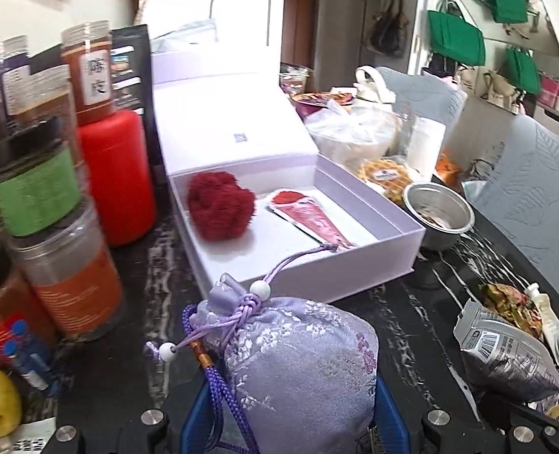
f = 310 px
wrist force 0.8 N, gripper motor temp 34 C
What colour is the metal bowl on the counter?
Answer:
The bowl is silver.
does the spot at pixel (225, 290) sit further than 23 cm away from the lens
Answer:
No.
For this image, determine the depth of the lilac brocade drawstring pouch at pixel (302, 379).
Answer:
8.6 cm.
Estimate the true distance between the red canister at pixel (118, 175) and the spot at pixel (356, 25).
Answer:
329.1 cm.
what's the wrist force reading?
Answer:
0.8 N
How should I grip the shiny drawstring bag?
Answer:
Grip it gently around the fabric body and keep the jaws clear of the dangling cords and beads.
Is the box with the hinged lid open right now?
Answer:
Yes, its lid is standing up and you can see inside.
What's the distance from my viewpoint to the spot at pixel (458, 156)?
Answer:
210.6 cm.
